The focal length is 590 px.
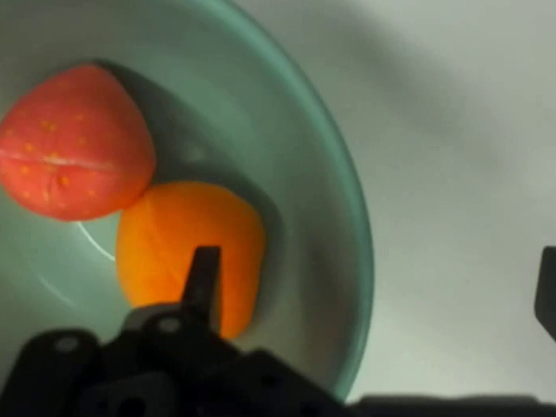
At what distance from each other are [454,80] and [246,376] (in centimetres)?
16.2

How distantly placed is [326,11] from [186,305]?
137 mm

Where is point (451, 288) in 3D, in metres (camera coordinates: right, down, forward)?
(0.070, 0.032, 0.239)

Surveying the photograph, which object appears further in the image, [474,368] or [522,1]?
[474,368]

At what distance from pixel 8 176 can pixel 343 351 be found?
11.5 centimetres

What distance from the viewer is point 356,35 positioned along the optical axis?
21.8 centimetres

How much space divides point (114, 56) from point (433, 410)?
0.529 ft

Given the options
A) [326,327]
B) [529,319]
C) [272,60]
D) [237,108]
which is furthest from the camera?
[529,319]

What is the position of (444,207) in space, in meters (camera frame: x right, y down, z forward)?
(0.065, -0.001, 0.231)

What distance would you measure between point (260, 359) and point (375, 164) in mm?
144

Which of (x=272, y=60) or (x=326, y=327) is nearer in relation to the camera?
(x=272, y=60)

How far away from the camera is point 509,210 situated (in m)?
0.229

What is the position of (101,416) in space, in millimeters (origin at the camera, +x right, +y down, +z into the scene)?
(-33, 39, 109)

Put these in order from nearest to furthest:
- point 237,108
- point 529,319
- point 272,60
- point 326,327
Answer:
point 272,60, point 326,327, point 237,108, point 529,319

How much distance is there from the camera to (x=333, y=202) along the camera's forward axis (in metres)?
0.155

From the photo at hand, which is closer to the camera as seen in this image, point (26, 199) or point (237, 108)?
point (26, 199)

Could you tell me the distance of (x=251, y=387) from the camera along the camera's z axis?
0.091 m

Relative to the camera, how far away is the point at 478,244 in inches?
9.19

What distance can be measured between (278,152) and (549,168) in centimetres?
10.5

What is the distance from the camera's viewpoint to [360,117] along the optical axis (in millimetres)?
225

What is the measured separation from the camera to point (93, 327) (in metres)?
0.240

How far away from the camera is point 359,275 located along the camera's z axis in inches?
5.80

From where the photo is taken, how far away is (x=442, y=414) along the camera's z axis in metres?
0.094
